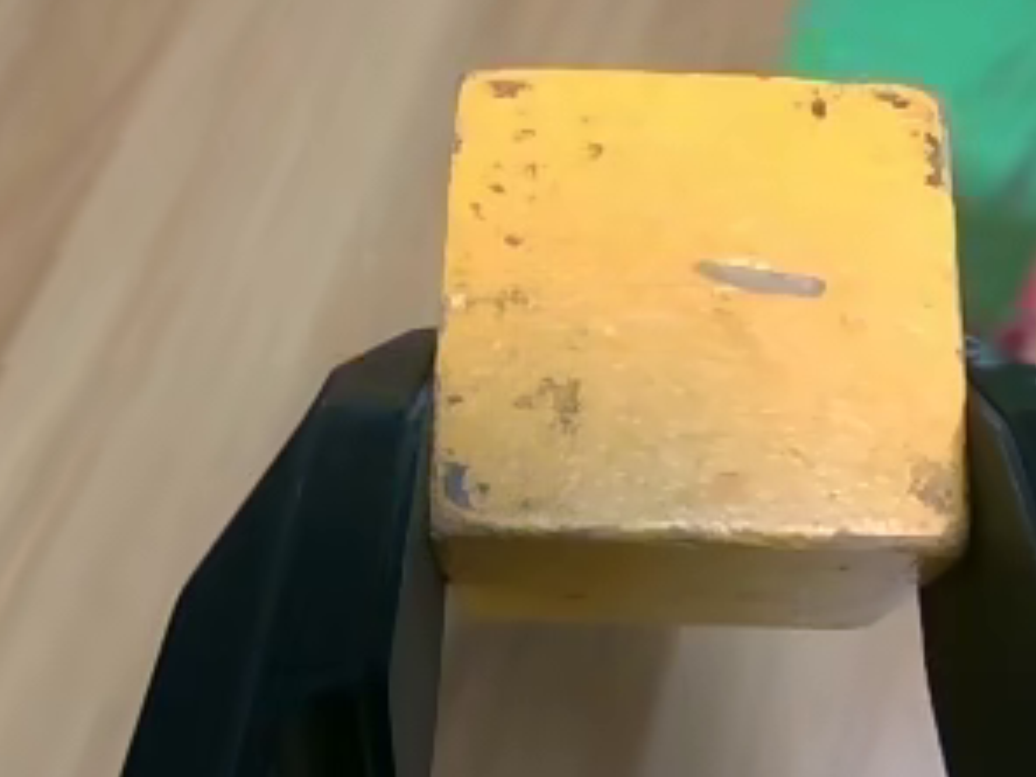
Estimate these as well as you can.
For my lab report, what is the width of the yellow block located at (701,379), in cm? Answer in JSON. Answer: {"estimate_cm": 4.2}
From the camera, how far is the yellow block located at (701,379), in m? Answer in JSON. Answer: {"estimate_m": 0.108}
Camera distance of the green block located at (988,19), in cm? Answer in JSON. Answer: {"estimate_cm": 18.4}
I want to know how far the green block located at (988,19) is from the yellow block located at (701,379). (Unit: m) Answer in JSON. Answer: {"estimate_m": 0.099}
